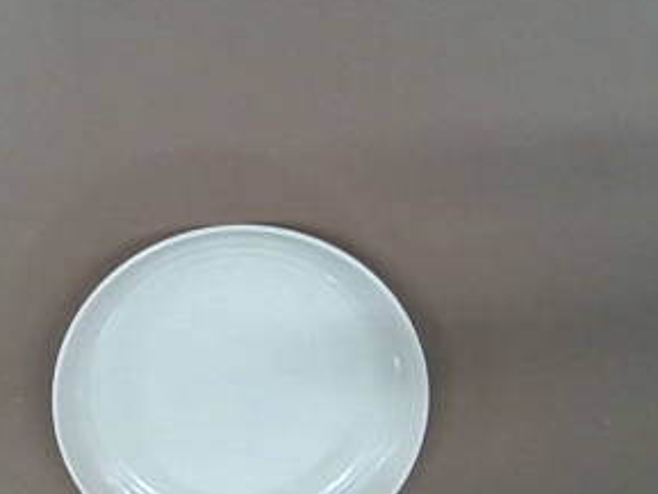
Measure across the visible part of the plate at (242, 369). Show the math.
Real span ≈ 19.8 cm
Opposite edges: (53, 398), (429, 398)
Span in the image = 429 − 53 = 376 px
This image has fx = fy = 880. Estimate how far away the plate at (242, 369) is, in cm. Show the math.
Distance = focal length × real span / span in the image = 880 × 19.8 / 376 = 46.3 cm
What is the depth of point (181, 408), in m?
0.483
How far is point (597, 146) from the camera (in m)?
0.451
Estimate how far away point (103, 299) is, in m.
0.451
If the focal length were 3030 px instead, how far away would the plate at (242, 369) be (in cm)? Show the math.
Distance = focal length × real span / span in the image = 3030 × 19.8 / 376 = 159.6 cm
